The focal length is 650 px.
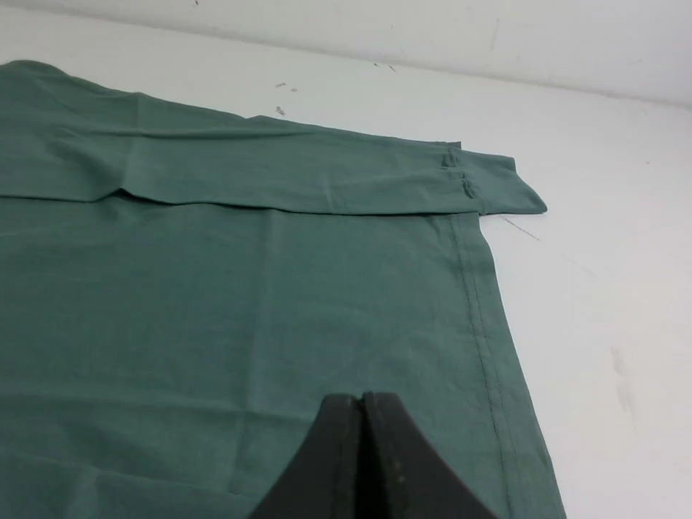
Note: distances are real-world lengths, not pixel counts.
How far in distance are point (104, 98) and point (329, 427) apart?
546 mm

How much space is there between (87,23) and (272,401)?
604 millimetres

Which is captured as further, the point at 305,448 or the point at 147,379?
the point at 147,379

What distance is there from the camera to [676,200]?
1.866 feet

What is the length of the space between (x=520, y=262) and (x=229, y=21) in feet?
1.634

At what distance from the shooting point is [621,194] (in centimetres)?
56.3

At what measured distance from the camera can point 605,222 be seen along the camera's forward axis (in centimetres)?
51.4

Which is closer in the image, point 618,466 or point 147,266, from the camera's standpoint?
point 618,466

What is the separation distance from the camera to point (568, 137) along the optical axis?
663 millimetres

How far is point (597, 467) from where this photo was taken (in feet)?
1.000

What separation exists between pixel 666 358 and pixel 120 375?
30.1 cm

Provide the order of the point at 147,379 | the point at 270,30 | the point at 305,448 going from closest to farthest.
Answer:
the point at 305,448, the point at 147,379, the point at 270,30

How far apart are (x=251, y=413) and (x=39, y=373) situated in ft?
0.334

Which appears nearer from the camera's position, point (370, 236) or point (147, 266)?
point (147, 266)

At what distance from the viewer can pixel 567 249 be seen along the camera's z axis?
0.472m

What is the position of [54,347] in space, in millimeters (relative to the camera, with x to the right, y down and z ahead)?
(-144, 43, 322)

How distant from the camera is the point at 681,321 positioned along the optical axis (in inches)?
16.31

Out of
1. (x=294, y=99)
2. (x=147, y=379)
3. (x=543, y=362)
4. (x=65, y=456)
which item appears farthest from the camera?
(x=294, y=99)

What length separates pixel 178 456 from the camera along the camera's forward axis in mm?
278

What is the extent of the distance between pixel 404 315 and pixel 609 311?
0.444ft

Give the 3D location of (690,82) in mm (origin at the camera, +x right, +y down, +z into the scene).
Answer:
(410, -211, 790)

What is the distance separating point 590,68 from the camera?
2.583 ft

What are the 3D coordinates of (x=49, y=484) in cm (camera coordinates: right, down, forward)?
(-11.8, 9.0, 25.9)
